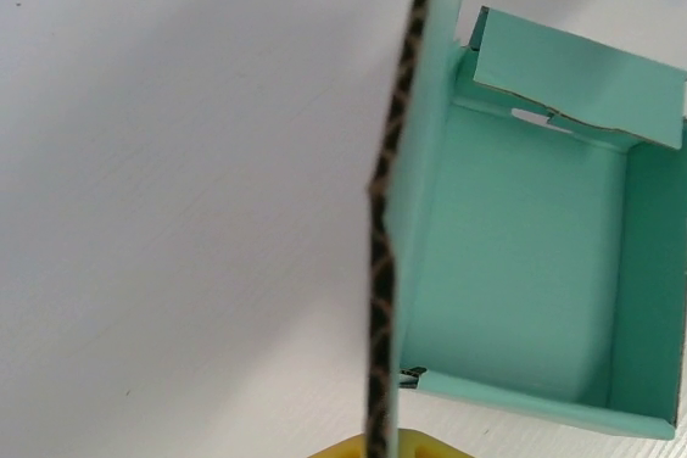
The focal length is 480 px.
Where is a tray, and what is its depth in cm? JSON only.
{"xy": [524, 280], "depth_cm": 22.9}
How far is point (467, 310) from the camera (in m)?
0.22
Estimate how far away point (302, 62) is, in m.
0.29
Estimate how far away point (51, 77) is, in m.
0.29
